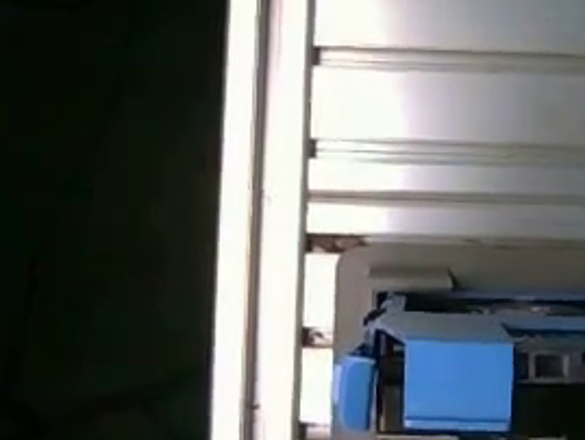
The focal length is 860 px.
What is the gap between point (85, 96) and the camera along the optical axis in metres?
1.24

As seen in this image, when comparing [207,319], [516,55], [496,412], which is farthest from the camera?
[207,319]

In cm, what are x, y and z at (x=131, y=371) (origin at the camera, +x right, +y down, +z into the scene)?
(-21.3, 20.3, 124.6)

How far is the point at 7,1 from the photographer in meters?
1.25

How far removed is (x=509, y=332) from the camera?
230mm

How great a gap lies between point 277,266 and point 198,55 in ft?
2.92

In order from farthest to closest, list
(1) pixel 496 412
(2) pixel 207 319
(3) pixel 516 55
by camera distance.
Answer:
1. (2) pixel 207 319
2. (3) pixel 516 55
3. (1) pixel 496 412

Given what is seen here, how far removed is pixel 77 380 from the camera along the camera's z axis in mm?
1257

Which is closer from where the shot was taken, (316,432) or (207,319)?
(316,432)

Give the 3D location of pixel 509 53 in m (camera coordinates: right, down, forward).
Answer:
(0.093, -0.071, 0.356)

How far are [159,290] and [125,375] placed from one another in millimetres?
124

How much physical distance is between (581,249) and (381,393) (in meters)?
0.18

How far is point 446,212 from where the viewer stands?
0.36 metres

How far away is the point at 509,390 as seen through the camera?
205 millimetres

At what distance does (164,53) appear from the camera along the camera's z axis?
4.026 ft

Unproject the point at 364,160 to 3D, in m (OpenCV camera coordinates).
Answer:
(0.031, -0.026, 0.368)

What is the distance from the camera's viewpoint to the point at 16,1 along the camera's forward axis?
49.35 inches

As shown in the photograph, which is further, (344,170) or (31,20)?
(31,20)

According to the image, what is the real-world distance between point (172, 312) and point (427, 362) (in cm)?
104.7

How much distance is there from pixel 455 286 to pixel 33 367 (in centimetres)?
101.7

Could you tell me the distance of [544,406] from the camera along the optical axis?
0.679ft

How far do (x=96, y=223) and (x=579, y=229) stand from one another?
97.1 cm

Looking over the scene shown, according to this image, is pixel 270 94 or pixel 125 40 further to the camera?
pixel 125 40
